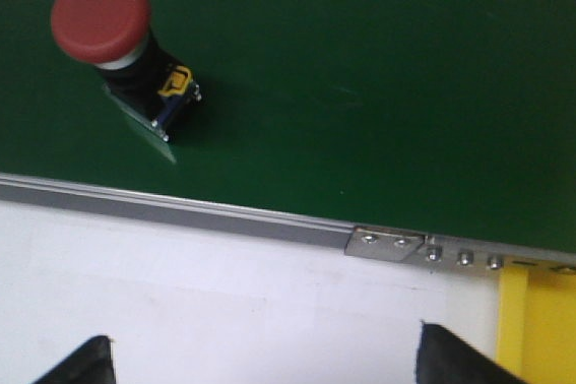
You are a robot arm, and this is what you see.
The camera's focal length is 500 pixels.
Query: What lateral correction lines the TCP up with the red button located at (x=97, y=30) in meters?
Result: left: 0.063 m
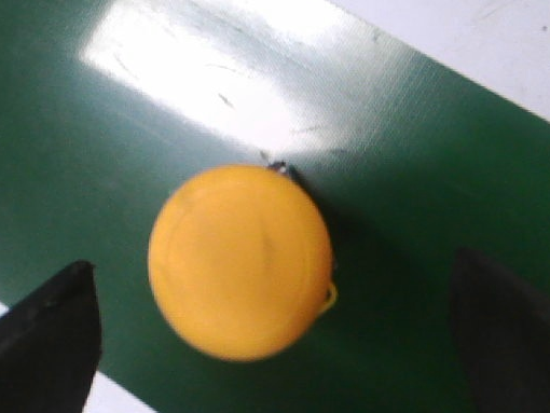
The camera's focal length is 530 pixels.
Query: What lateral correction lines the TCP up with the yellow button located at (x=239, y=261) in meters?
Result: left: 0.009 m
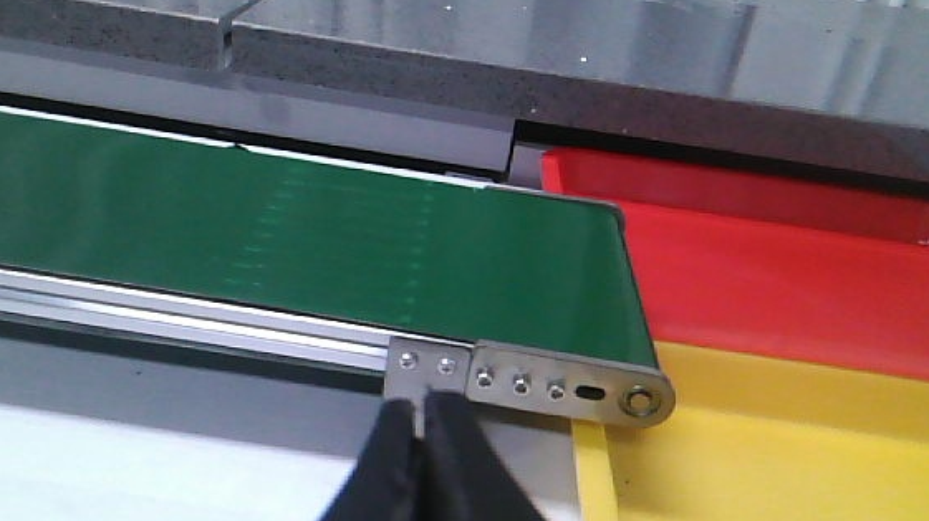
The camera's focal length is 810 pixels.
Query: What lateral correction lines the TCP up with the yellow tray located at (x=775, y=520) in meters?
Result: right: 0.149 m
